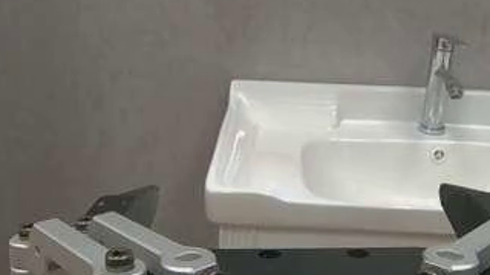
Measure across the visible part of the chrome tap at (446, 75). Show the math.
True size ≈ 19.1 cm
Opposite edges: (437, 134), (452, 37)
Apparent size = √((452 − 437)² + (134 − 37)²) = 98 px
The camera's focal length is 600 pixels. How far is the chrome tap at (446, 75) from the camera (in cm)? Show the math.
Distance = focal length × true size / apparent size = 600 × 19.1 / 98 = 116.9 cm
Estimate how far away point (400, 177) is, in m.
1.094
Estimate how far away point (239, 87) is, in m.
1.185
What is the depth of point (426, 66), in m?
1.194
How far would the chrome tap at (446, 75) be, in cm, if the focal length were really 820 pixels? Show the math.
Distance = focal length × true size / apparent size = 820 × 19.1 / 98 = 159.8 cm
